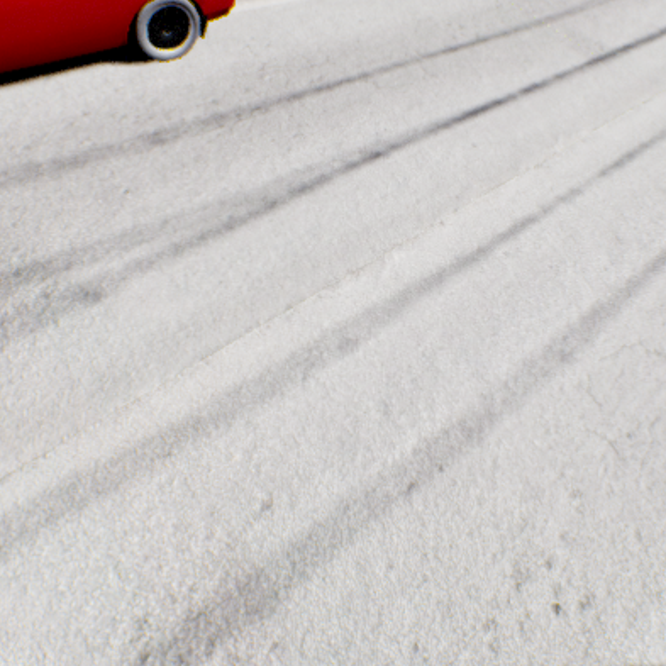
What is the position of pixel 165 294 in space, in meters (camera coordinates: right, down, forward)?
(-1.22, -0.31, 4.19)

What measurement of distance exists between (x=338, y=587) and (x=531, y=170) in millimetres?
4463

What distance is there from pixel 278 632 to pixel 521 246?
360 cm

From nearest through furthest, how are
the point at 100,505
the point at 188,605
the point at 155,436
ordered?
the point at 188,605
the point at 100,505
the point at 155,436

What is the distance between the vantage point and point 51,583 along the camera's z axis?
3171 mm

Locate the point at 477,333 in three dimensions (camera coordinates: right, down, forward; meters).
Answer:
(1.18, -0.01, 4.31)

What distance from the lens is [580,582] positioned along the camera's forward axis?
11.2 ft

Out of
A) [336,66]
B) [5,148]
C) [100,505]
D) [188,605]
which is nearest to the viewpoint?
[188,605]

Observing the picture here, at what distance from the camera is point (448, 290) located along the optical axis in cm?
451

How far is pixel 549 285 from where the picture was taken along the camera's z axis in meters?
4.68

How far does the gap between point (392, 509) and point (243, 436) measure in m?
1.05

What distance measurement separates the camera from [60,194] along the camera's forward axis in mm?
4589

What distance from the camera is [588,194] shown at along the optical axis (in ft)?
17.9

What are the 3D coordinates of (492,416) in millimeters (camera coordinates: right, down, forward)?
(1171, 591, 3933)

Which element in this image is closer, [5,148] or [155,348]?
[155,348]

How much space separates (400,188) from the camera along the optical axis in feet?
16.8

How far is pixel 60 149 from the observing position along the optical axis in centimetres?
487

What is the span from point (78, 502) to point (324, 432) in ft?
4.71

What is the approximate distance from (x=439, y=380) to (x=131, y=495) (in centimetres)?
212

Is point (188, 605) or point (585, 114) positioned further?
point (585, 114)

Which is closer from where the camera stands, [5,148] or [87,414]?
[87,414]

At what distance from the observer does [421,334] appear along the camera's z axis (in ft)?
13.9

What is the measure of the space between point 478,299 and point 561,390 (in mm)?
989
